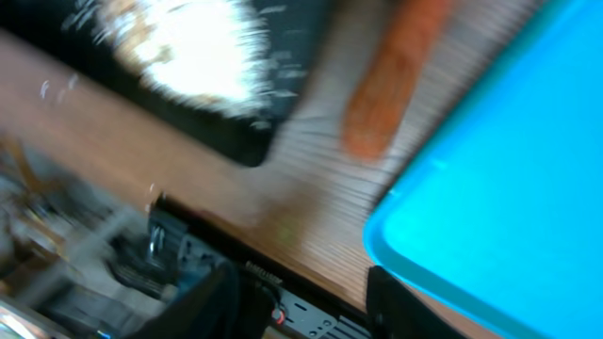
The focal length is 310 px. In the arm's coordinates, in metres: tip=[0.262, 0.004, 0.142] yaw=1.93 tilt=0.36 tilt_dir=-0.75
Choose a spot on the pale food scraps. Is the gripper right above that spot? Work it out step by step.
Pale food scraps: at (188, 42)
Where the gripper would land: (371, 100)
Gap right in the image ≈ -0.132 m
Gap up in the image ≈ 0.032 m
Image right, in the arm's axes = (cos(yaw), sin(yaw)) = (cos(1.93), sin(1.93)) = (-0.352, 0.936)
Image up, in the arm's axes = (-sin(yaw), cos(yaw)) = (-0.936, -0.352)
Move = gap right × image right + gap up × image up = -0.132 × (-0.352, 0.936) + 0.032 × (-0.936, -0.352) = (0.017, -0.135) m
Goal = tip + move = (0.262, 0.004) + (0.017, -0.135) = (0.279, -0.131) m
Length of the move = √(0.017² + (-0.135)²) = 0.136 m
Lined up (within 0.02 m)? 0.136 ≥ 0.02, so no
